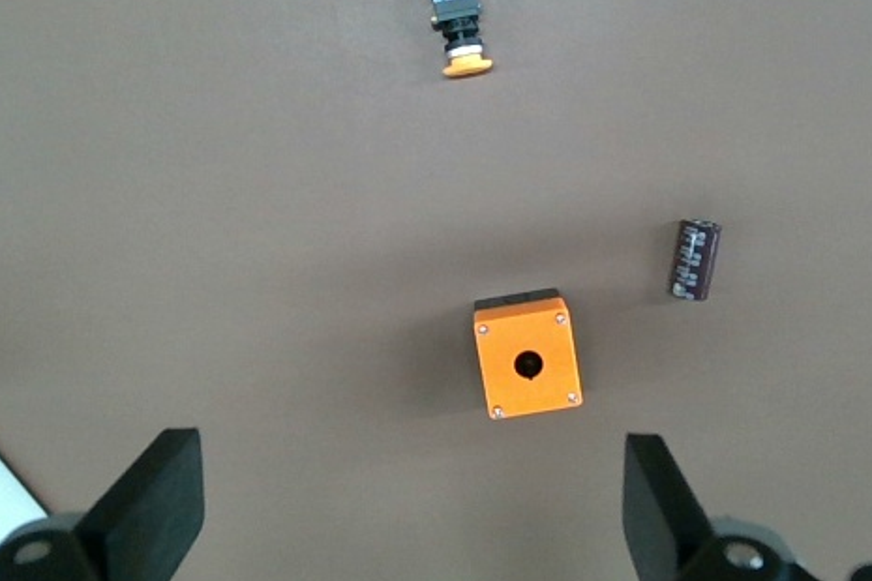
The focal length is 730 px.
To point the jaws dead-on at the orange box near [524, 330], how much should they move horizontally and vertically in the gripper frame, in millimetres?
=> 57 millimetres right, 91 millimetres down
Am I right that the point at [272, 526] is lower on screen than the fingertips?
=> yes
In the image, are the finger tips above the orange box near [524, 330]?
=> no
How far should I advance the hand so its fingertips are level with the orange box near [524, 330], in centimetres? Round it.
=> 37 centimetres
